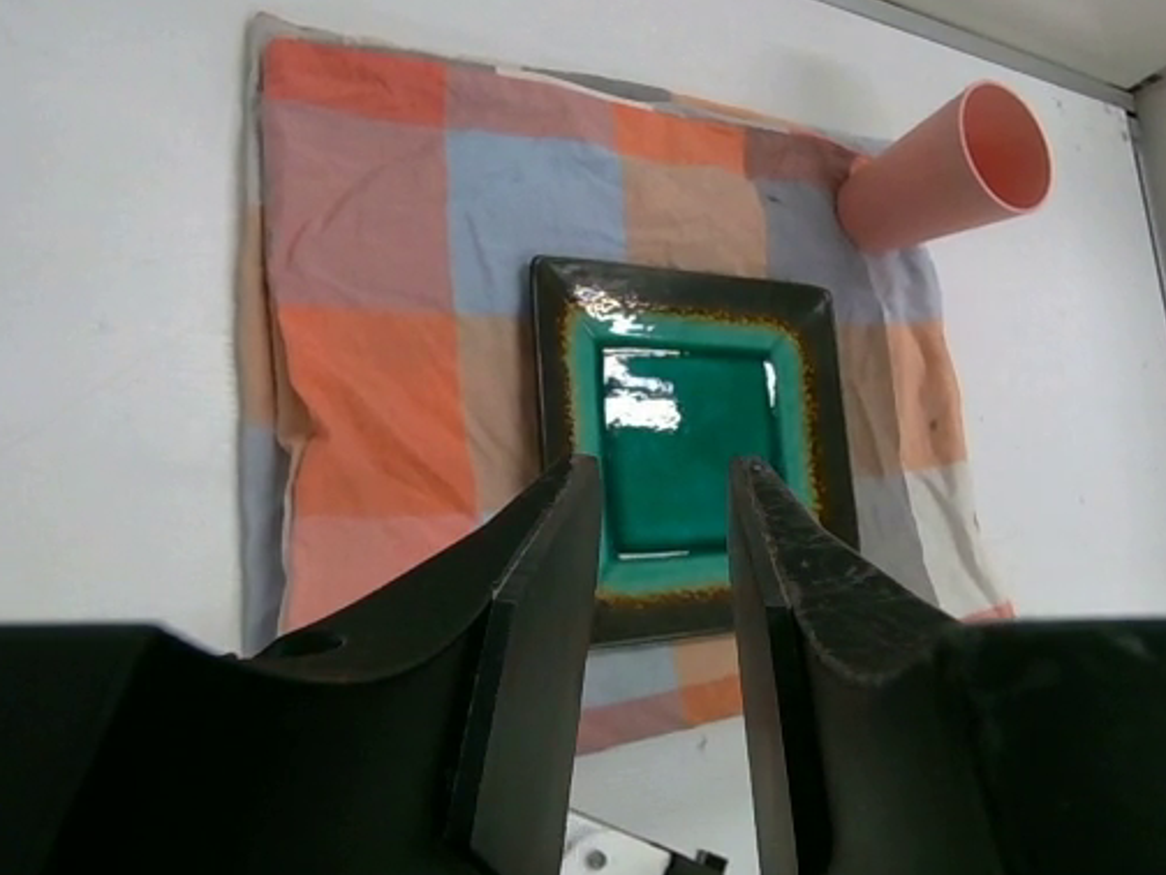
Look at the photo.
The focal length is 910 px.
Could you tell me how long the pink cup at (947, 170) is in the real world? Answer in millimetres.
around 138 mm
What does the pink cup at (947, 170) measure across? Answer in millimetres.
around 74 mm
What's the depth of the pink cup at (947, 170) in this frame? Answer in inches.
around 21.6 in
